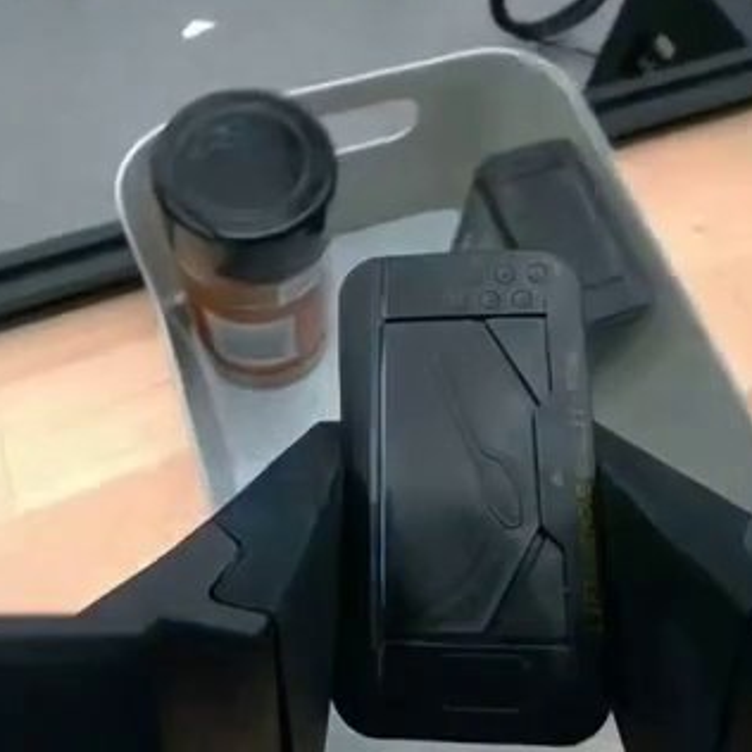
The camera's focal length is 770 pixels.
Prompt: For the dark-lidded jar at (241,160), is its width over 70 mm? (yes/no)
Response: no

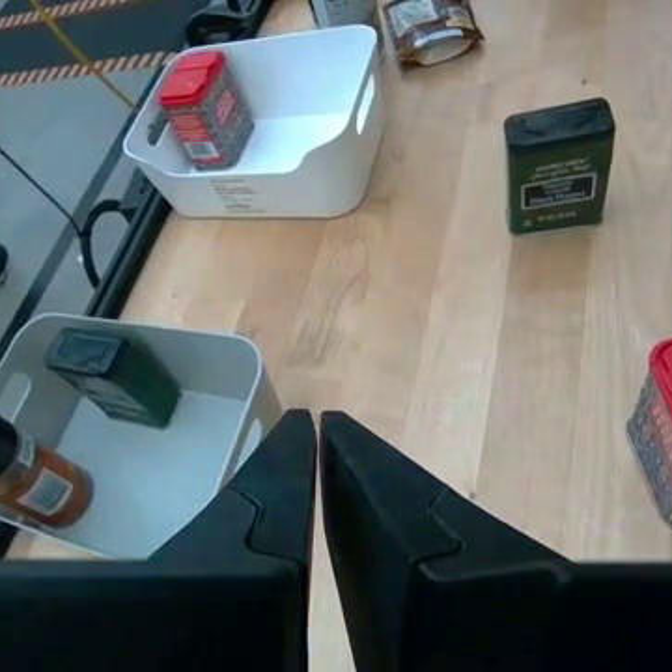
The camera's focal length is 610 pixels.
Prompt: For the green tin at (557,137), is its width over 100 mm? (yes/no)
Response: no

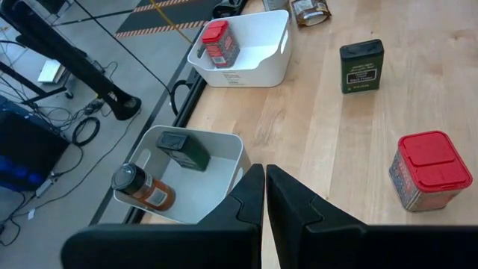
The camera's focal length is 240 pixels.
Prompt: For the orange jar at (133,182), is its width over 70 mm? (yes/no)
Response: no

